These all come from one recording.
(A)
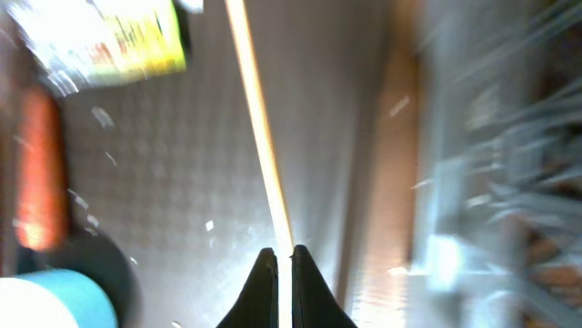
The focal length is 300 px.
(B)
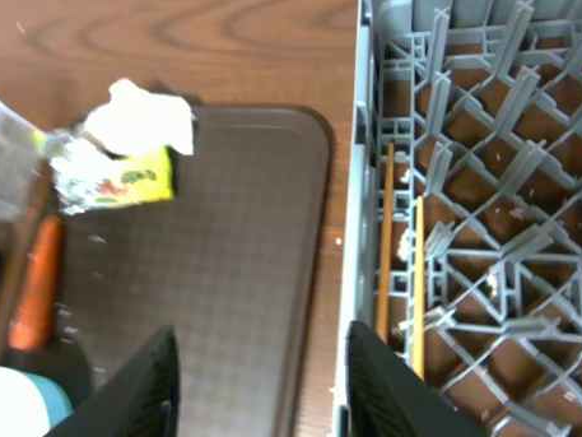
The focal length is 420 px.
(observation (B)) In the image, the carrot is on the left.
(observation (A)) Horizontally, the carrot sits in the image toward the left.
